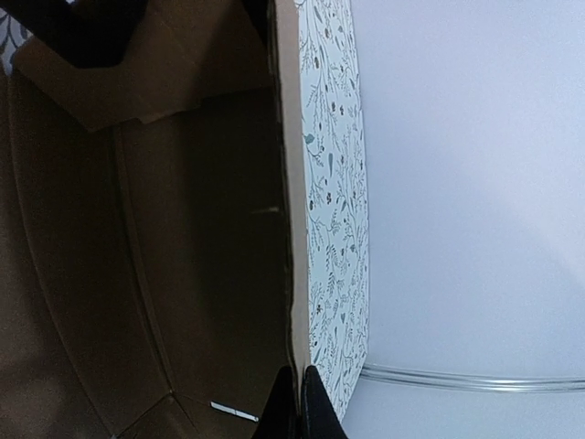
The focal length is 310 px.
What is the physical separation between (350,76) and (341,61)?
54 millimetres

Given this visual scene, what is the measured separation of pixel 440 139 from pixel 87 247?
22.31 inches

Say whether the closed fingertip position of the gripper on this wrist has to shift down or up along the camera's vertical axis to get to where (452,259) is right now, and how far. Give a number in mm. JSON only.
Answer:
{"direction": "down", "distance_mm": 34}

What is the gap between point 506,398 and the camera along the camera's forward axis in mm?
575

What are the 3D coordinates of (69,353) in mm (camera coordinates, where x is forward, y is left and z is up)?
(116, 110, -67)

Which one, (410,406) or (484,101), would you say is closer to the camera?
(484,101)

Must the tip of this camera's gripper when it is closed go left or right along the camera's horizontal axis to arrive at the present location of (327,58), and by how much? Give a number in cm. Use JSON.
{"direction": "right", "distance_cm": 4.5}

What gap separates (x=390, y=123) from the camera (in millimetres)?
554

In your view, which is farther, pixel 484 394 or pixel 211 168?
pixel 484 394

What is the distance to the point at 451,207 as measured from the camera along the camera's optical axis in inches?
21.96

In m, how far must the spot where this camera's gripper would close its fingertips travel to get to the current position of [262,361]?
0.040

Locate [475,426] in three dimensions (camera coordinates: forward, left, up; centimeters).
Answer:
(52.7, -42.4, -48.7)

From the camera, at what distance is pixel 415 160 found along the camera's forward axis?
1.832ft

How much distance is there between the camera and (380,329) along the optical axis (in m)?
0.719

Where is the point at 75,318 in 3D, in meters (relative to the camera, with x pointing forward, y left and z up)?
(0.123, 0.109, -0.050)

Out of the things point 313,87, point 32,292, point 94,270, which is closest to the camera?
point 32,292

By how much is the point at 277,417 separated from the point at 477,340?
753 millimetres

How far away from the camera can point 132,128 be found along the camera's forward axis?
0.139 metres

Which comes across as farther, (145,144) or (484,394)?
(484,394)

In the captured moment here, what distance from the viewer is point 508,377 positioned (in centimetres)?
60.9

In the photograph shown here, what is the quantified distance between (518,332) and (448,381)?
22.4 centimetres

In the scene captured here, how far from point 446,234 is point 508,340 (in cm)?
33.2

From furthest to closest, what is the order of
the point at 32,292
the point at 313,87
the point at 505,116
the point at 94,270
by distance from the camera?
the point at 505,116 > the point at 313,87 > the point at 94,270 > the point at 32,292

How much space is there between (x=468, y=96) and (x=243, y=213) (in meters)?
0.536

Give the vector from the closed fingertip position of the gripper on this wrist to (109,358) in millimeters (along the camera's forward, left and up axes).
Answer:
(42, 100, -23)

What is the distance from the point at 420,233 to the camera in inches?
23.69

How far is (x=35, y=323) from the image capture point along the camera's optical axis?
0.342ft
